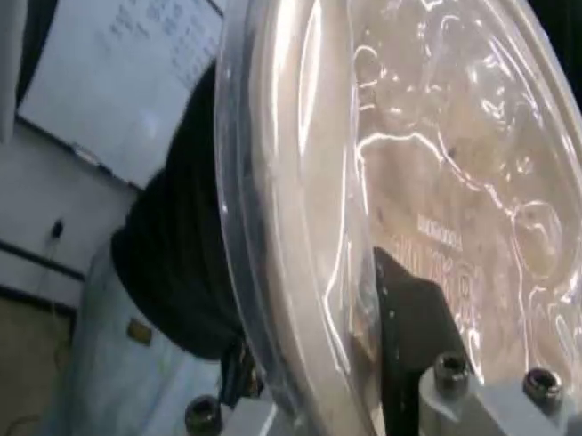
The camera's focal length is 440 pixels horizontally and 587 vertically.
Question: Where along the depth axis is the point at column 438, row 171, counting from the camera?
Answer: Approx. 19.3 cm

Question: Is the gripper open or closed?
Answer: It appears to be closed on the rim of the clear plastic object.

Question: Pixel column 433, row 92 nearer to the lens than pixel column 119, row 170? True or false?
Answer: True

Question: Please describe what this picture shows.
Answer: A close-up, tilted view shows a clear, shiny plastic object with a rounded rim near dark gripper parts, with a person in a black top and light blue jeans and a whiteboard bearing writing in the background.

Question: Distance of pixel column 96, row 328 from the lens?
Answer: Approx. 87.9 cm

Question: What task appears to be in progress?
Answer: Apparently holding or moving a clear plastic object.

